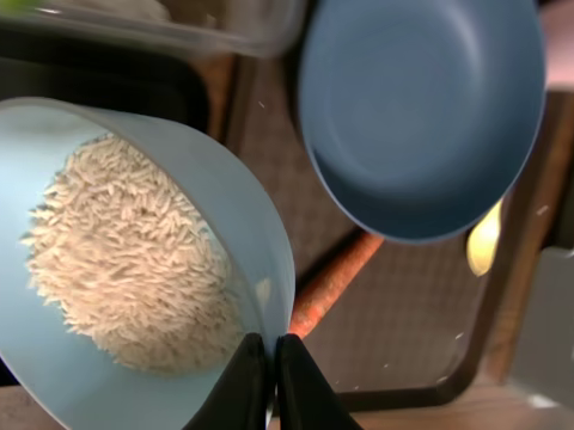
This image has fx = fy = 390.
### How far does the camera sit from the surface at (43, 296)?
~14.1 centimeters

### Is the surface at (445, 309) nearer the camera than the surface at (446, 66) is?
no

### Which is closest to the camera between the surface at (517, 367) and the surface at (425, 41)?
the surface at (425, 41)

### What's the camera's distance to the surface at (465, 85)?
~32.2 centimeters

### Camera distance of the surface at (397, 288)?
~34.8 centimeters

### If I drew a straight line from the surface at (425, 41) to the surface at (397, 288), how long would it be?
~20.4 centimeters

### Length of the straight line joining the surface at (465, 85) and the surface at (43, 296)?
~32.7 centimeters

